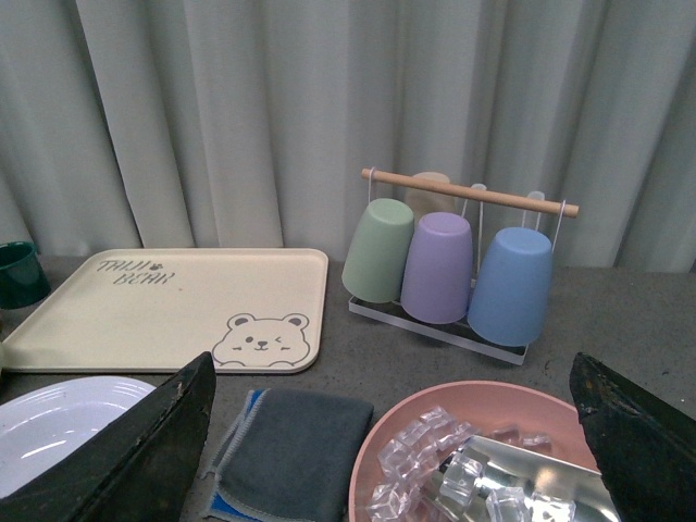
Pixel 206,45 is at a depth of 52.0 centimetres.
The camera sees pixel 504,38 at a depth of 56.5 centimetres.
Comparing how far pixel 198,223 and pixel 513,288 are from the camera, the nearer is pixel 513,288.
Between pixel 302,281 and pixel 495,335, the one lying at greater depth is pixel 302,281.
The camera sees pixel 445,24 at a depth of 53.1 centimetres.
